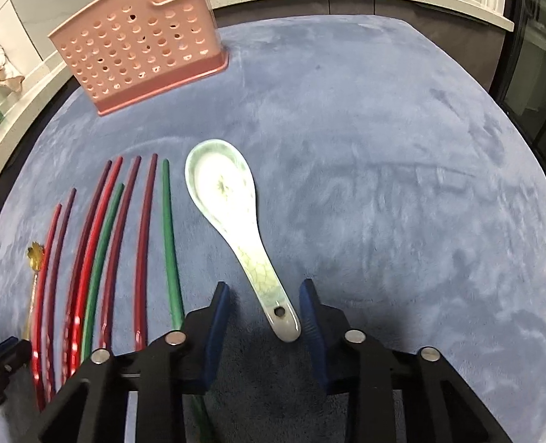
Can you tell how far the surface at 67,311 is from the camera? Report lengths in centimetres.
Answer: 13.2cm.
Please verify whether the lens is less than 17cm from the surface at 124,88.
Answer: No.
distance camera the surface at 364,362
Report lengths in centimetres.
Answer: 6.3cm.
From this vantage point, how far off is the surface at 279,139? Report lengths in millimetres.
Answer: 179mm.
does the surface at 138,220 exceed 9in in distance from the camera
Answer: No.
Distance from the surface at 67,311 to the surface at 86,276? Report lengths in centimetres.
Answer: 3.2cm.
